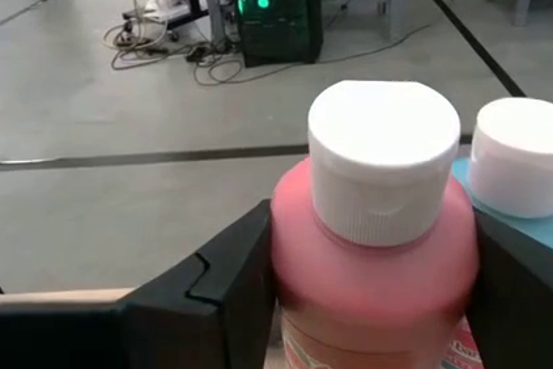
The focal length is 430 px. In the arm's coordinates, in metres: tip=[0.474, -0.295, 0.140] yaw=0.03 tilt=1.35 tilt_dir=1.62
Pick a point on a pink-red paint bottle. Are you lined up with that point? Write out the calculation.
Pink-red paint bottle: at (371, 255)
Spot straight below the gripper: (366, 219)
Gap right in the image ≈ 0.000 m
Gap up in the image ≈ -0.023 m
Image right, in the arm's axes = (cos(yaw), sin(yaw)) = (cos(0.03), sin(0.03)) = (1.000, 0.030)
Image up, in the arm's axes = (-sin(yaw), cos(yaw)) = (-0.030, 1.000)
Move = gap right × image right + gap up × image up = 0.000 × (1.000, 0.030) + (-0.023) × (-0.030, 1.000) = (0.001, -0.023) m
New position = tip + move = (0.474, -0.295) + (0.001, -0.023) = (0.475, -0.318) m
Distance to move = √(0.001² + (-0.023)²) = 0.023 m
Lined up (within 0.02 m)? 0.023 ≥ 0.02, so no
